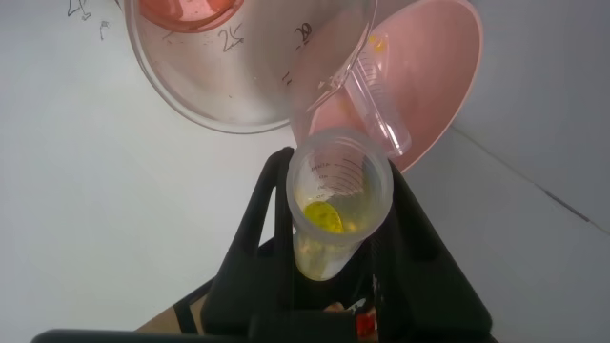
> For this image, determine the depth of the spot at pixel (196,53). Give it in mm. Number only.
190
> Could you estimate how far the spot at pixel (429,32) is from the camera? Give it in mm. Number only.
225
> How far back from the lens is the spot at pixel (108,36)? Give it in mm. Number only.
161
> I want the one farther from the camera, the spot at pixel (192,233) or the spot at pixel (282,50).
spot at pixel (192,233)
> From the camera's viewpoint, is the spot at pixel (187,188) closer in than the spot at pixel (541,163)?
Yes.
